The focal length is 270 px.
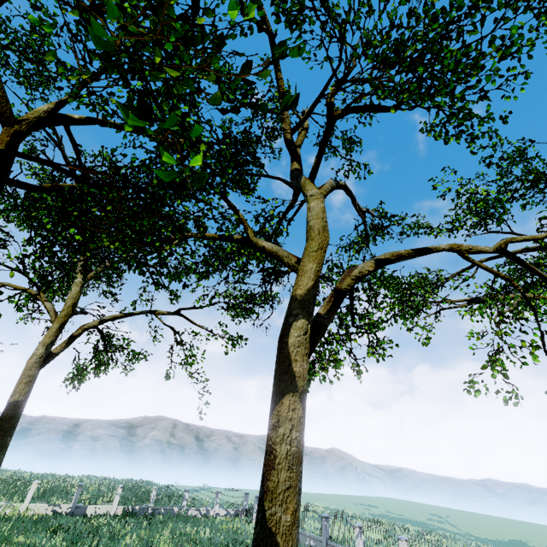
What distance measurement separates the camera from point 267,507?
185 inches

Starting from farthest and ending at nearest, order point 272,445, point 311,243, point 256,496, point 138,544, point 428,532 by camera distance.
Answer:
point 428,532 > point 256,496 > point 138,544 > point 311,243 > point 272,445

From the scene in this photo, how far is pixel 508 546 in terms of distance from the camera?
29359 millimetres

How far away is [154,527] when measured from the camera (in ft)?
64.1

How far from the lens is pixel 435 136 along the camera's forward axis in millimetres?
9984

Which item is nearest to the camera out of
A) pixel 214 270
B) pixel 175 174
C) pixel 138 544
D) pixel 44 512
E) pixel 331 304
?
pixel 175 174

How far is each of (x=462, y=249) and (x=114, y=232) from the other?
13.4m

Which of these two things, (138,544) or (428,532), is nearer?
(138,544)

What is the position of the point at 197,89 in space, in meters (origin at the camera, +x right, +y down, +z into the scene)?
(-1.27, -3.06, 4.55)

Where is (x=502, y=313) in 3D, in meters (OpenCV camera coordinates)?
(8.12, 1.41, 9.68)

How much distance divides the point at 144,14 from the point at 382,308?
16422mm

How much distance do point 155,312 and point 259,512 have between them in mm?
20819

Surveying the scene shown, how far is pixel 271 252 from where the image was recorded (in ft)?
29.8

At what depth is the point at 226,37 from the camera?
9.41 ft

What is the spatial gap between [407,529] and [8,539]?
34.2 m

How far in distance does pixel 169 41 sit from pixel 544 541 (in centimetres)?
6169

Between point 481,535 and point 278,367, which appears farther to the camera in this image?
point 481,535

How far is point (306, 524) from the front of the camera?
2800 cm

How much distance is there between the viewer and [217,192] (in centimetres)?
854

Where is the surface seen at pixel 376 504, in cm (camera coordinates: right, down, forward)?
(2139, 4802, 5681)

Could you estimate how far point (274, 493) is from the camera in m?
4.74

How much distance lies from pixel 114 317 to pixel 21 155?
1721cm
